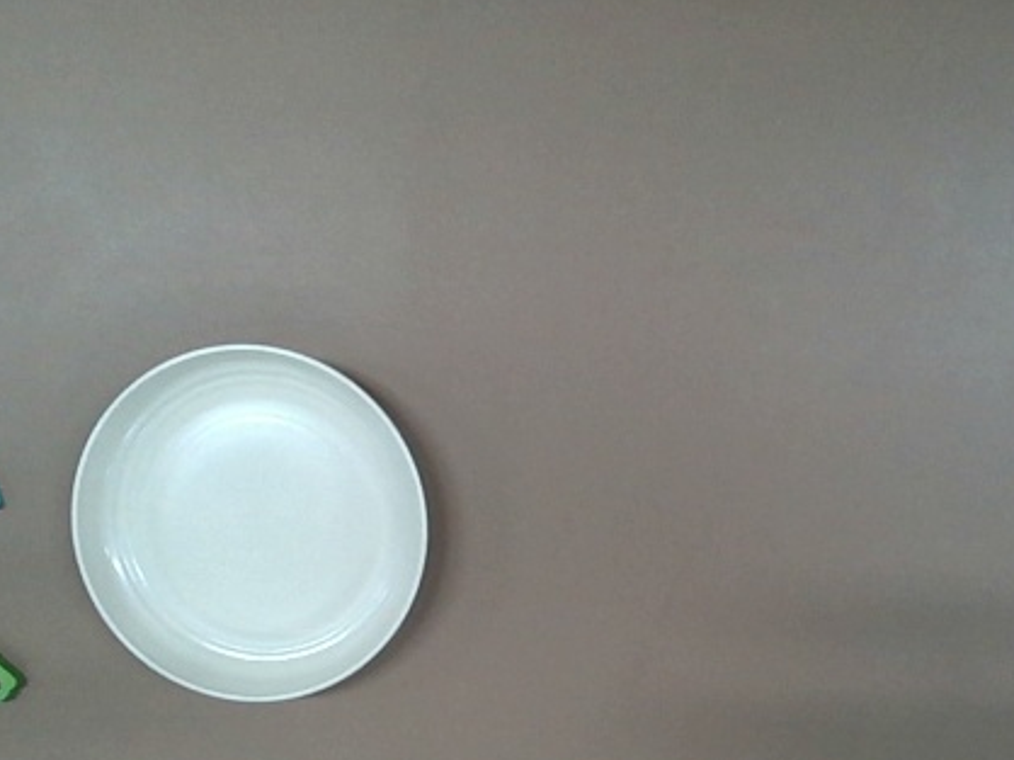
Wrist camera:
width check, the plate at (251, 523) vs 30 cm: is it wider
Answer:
no
